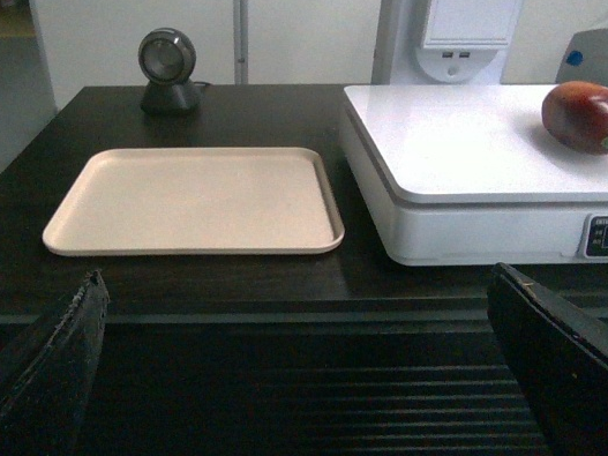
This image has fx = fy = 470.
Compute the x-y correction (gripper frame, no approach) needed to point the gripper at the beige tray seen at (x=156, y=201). 11.5cm to the left and 21.2cm down
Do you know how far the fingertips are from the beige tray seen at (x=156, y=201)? 44.6cm
